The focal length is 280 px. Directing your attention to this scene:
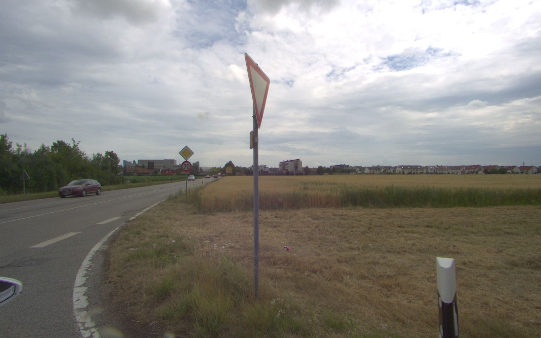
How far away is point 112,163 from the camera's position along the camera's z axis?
189ft

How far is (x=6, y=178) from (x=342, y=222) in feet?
116

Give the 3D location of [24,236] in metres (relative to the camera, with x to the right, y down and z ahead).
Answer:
(-6.15, 1.63, 7.02)

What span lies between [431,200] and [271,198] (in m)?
8.58

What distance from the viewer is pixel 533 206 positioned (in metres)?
15.2

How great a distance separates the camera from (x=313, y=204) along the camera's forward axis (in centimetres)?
1332

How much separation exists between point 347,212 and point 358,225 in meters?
3.00

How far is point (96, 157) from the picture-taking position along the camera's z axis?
5322 cm

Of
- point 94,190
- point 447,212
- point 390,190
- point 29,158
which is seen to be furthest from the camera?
point 29,158

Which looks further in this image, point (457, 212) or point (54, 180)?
point (54, 180)

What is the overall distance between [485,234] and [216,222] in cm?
798

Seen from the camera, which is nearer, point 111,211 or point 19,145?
point 111,211

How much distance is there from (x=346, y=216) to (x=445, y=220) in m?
3.62

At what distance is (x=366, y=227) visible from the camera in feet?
28.3

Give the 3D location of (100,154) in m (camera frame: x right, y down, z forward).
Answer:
(-31.85, -2.60, 52.86)

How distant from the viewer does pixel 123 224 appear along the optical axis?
344 inches

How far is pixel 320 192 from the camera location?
1406cm

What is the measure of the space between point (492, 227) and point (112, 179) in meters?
57.1

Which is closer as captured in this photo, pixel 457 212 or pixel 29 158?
pixel 457 212

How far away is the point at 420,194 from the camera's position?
1486 cm

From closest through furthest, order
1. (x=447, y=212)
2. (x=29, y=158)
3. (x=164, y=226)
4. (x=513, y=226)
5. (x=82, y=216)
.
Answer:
(x=164, y=226)
(x=513, y=226)
(x=82, y=216)
(x=447, y=212)
(x=29, y=158)

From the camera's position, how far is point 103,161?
5269 centimetres

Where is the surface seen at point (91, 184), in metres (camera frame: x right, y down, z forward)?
(-15.73, 1.32, 24.78)
